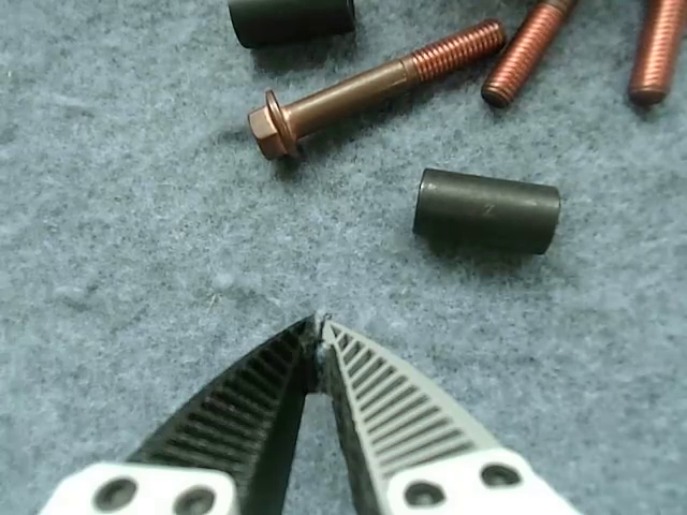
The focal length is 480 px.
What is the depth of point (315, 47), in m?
0.148
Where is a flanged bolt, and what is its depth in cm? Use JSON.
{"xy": [365, 90], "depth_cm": 13.6}
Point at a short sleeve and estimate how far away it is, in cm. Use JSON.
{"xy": [488, 210], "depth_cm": 12.1}
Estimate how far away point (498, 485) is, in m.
0.075
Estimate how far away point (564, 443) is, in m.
0.128
